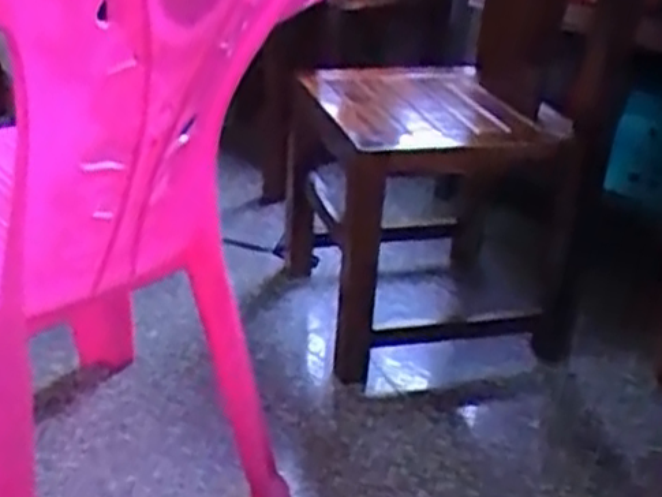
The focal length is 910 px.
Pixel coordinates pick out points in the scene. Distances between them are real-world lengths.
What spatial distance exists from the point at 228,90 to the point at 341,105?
2.079 feet

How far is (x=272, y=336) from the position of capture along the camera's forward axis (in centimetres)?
154.2

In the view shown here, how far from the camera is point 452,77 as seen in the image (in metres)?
1.484

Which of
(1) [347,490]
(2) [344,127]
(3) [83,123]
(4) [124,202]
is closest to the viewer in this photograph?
(3) [83,123]

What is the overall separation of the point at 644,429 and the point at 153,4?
101.5cm

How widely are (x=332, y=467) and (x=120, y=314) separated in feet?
1.286

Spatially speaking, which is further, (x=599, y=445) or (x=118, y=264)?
(x=599, y=445)

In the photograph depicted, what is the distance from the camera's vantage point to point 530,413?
136.8cm

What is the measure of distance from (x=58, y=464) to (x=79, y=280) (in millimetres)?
497

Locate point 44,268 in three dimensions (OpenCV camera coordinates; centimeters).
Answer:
(-25.4, 1.8, 79.4)

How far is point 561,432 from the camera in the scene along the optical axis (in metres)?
1.365

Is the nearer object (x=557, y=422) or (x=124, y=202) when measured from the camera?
(x=124, y=202)

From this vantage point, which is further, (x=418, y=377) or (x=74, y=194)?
(x=418, y=377)

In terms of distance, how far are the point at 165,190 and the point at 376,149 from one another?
17.64 inches

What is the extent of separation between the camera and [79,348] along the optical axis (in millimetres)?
1415

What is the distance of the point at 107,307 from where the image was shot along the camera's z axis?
1.364 metres

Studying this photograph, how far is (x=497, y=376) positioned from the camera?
4.868 ft

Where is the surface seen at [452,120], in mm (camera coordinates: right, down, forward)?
(186, -195, 1393)

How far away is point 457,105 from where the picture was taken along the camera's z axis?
140.5 cm

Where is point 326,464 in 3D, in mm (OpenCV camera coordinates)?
(-6, 305, 1280)

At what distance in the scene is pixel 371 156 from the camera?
129.0 cm

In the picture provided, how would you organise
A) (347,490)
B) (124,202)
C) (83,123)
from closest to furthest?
(83,123)
(124,202)
(347,490)

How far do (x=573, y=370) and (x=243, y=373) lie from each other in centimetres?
61.6
